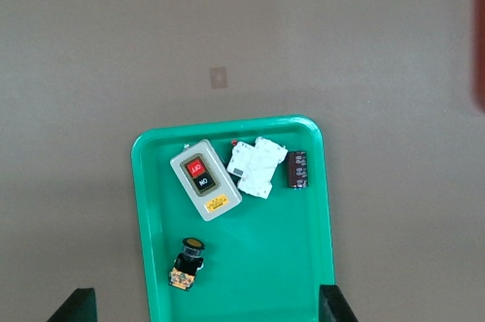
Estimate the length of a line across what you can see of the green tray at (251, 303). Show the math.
Physical span ≈ 26.3 cm
Edge pixels: (142, 247), (330, 228)
Span in pixels = √((330 - 142)² + (247 - 228)²) = 189 px
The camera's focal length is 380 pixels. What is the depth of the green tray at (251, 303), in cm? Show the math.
Depth = focal length · physical span / span in pixels = 380 · 26.3 / 189 = 52.9 cm
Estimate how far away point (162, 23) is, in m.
0.531
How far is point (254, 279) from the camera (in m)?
0.553
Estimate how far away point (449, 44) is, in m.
0.527
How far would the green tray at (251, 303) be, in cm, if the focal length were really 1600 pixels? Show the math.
Depth = focal length · physical span / span in pixels = 1600 · 26.3 / 189 = 222.6 cm
